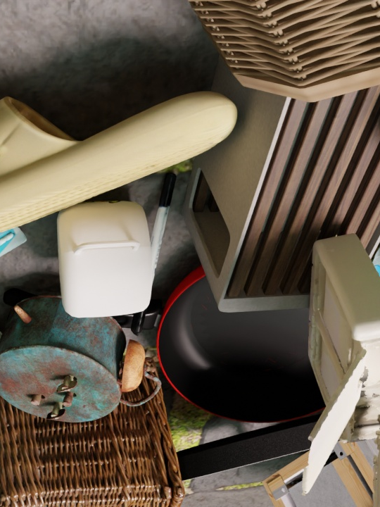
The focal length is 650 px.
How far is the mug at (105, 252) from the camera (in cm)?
51.8
